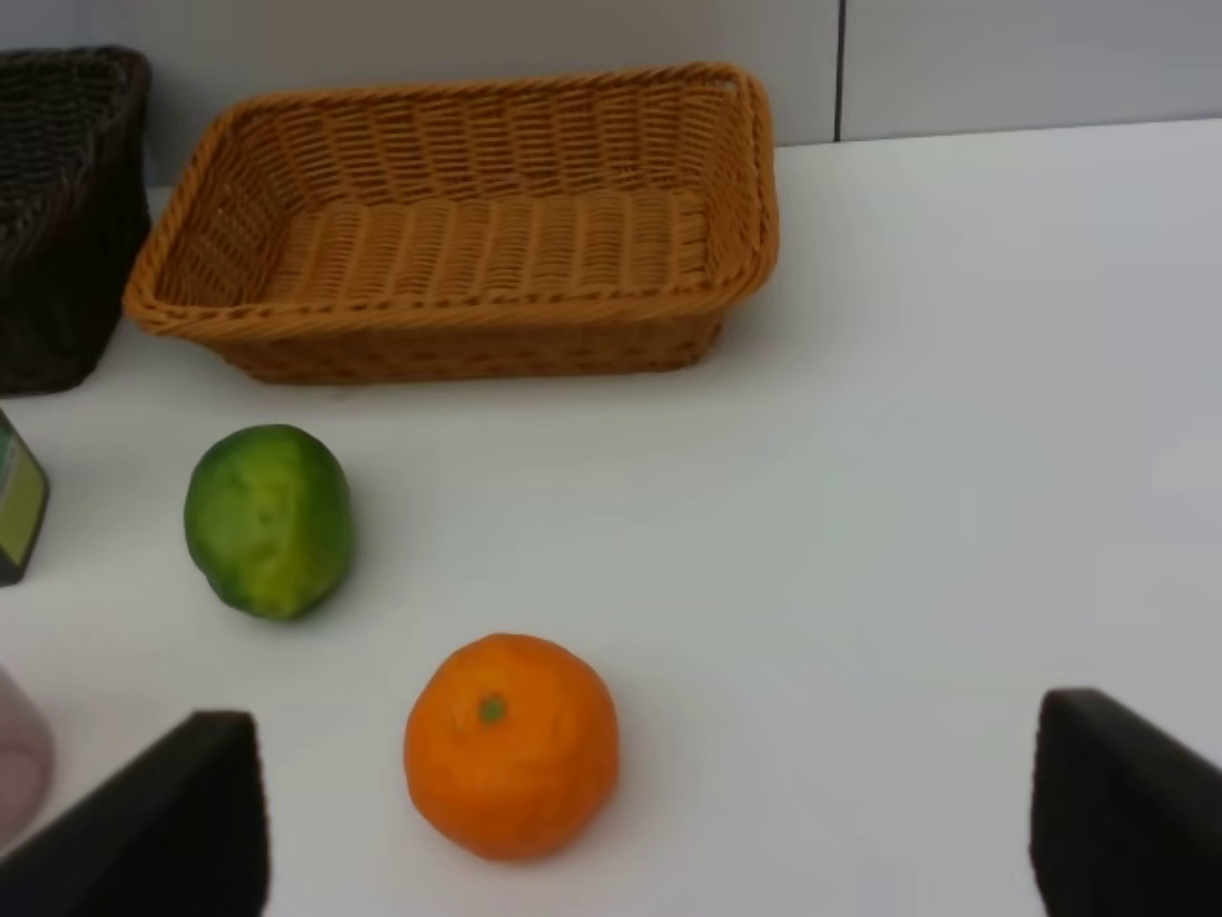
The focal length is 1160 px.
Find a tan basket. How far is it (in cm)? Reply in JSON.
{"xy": [461, 230], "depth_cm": 65.4}
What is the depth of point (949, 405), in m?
0.53
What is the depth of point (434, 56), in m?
0.66
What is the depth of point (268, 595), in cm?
43.6
